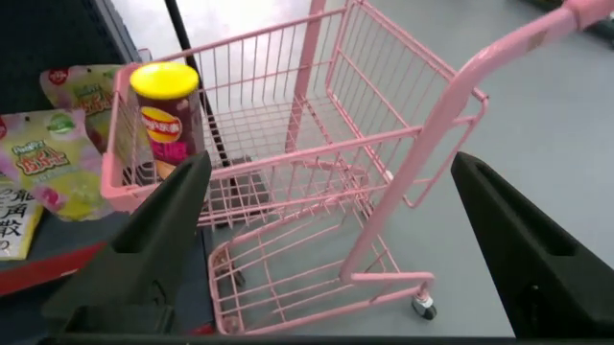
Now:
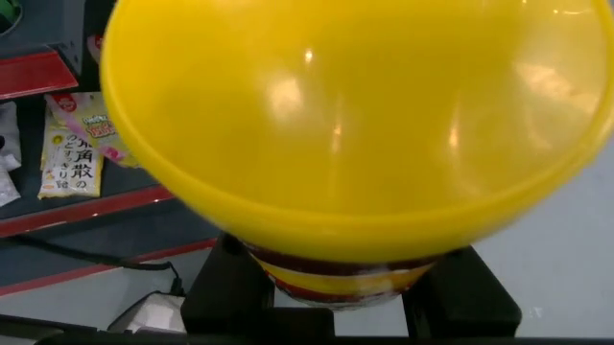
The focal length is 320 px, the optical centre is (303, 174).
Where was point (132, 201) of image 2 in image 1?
[71, 265]
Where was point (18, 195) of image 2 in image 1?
out of view
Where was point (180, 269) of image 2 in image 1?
out of view
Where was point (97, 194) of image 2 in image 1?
[23, 256]
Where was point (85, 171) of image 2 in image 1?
[13, 228]
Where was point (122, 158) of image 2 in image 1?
[63, 205]
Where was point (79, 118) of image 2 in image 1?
[8, 147]
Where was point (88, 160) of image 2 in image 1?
[20, 215]
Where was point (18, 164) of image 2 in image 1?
out of view
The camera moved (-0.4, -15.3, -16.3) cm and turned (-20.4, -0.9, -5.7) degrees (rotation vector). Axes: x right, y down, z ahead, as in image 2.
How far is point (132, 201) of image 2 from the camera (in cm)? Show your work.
Match in image 1: (71, 265)
Lens distortion: small
Without the rotation = (71, 265) rotated by (20.4, 0.9, 5.7) degrees = (82, 126)
Parallax in y = 126 - 201 = -75 px
Pixels from centre = 126 - 174 = -48 px
Depth = (focal length × move down - pixels from centre × move ahead) / parallax = (320 × (-15.3) - (-48) × (-16.3)) / (-75) = (-4896 - 782.4) / (-75) = -5678.4 / (-75) = 75.7 cm
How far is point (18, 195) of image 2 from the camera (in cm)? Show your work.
Match in image 1: out of view, so can't triangulate
Depth by eye ≈ 72.5 cm
